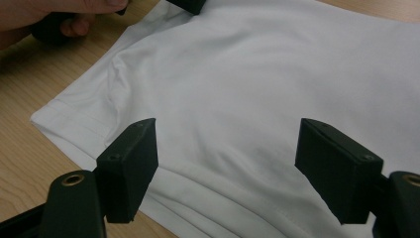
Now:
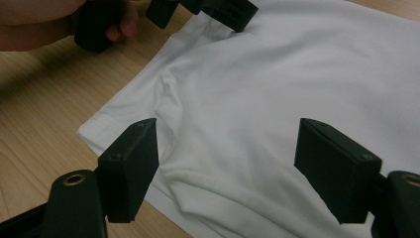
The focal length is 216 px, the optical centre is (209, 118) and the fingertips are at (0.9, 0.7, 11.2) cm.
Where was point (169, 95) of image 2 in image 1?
[119, 79]
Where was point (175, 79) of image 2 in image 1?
[126, 65]
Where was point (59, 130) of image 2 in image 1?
[13, 119]
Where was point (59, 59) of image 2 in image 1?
[18, 53]
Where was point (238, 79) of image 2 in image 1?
[188, 64]
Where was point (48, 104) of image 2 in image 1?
[3, 96]
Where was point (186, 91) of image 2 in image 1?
[139, 77]
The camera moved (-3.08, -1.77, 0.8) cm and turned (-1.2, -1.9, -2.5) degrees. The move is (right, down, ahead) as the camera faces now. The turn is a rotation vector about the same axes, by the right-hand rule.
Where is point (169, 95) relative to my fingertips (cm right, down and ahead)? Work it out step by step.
Match in image 1: (119, 79)
Lens distortion: small
Without the rotation = (119, 79) rotated by (1.2, 1.9, 2.5) degrees = (129, 71)
Parallax in x = 129 − 169 = -40 px
Pixels from centre = 129 − 209 = -80 px
Depth = (focal length × move right − pixels from centre × move ahead) / parallax = (216 × (-3.08) − (-80) × 0.8) / (-40) = (-665.28 − (-64)) / (-40) = -601.28 / (-40) = 15.0 cm
Right of the camera = (x − centre x) × depth / focal length = (169 − 209) × 15.0 / 216 = -2.8 cm
Down from the camera = (y − centre y) × depth / focal length = (95 − 118) × 15.0 / 216 = -1.6 cm
Offset = (right, down, depth) − fingertips = (-2.8, -1.6, 15.0) − (0.9, 0.7, 11.2) = (-3.7, -2.3, 3.8) cm
Between the fingers? no
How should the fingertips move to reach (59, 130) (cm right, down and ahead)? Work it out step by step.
Match in image 1: (13, 119)
Lens distortion: small
Without the rotation = (13, 119) rotated by (1.2, 1.9, 2.5) degrees = (26, 106)
Parallax in x = 26 − 59 = -33 px
Pixels from centre = 26 − 209 = -183 px
Depth = (focal length × move right − pixels from centre × move ahead) / parallax = (216 × (-3.08) − (-183) × 0.8) / (-33) = (-665.28 − (-146.4)) / (-33) = -518.88 / (-33) = 15.7 cm
Right of the camera = (x − centre x) × depth / focal length = (59 − 209) × 15.7 / 216 = -10.9 cm
Down from the camera = (y − centre y) × depth / focal length = (130 − 118) × 15.7 / 216 = 0.9 cm
Offset = (right, down, depth) − fingertips = (-10.9, 0.9, 15.7) − (0.9, 0.7, 11.2) = (-11.8, 0.2, 4.5) cm
Between the fingers? no
